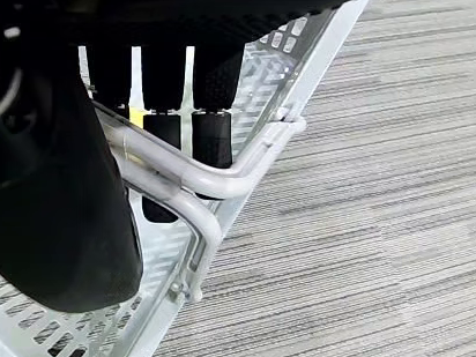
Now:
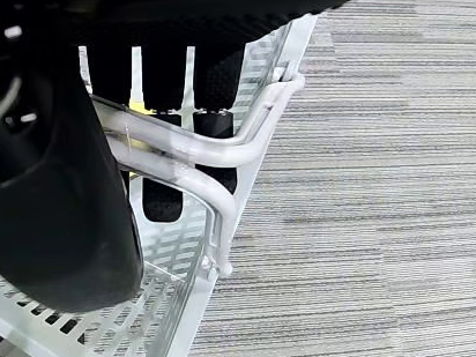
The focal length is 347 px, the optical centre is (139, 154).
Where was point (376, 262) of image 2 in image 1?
[376, 241]
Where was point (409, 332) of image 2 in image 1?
[419, 305]
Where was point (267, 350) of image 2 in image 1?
[284, 348]
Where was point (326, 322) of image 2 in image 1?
[337, 309]
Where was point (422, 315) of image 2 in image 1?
[428, 287]
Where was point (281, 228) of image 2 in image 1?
[278, 220]
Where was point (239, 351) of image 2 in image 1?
[257, 353]
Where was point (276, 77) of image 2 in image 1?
moved
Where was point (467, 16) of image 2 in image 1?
out of view
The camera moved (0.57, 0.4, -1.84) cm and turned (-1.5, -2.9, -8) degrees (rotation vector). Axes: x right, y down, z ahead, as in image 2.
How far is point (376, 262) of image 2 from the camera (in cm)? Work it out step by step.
Same point in image 1: (376, 241)
Lens distortion: small
With the camera's turn undone = (376, 241) rotated by (1.5, 2.9, 8) degrees = (386, 269)
Disparity in x = 386 - 376 = 10 px
Pixels from centre = 386 - 139 = 247 px
Depth = (focal length * move right - pixels from centre * move ahead) / disparity = (347 * 0.57 - 247 * (-1.84)) / 10 = (197.79 - (-454.48)) / 10 = 652.27 / 10 = 65.2 cm
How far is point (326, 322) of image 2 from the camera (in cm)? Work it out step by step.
Same point in image 1: (337, 309)
Lens distortion: small
With the camera's turn undone = (337, 309) rotated by (1.5, 2.9, 8) degrees = (335, 330)
Disparity in x = 335 - 326 = 9 px, too small to triangulate
Depth ≈ 61.4 cm
